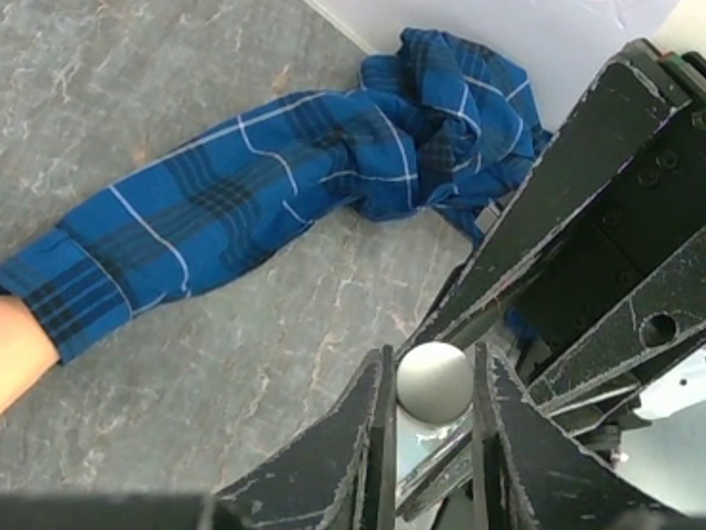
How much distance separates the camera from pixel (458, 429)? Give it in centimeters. Approximately 18.4 cm.
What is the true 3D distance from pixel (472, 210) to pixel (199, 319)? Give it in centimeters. Approximately 29.1 cm.
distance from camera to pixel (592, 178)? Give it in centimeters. Approximately 18.4 cm.
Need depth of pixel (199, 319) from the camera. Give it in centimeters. Approximately 60.2 cm.
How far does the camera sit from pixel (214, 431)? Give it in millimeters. Approximately 572 mm.
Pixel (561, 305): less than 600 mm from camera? Yes.
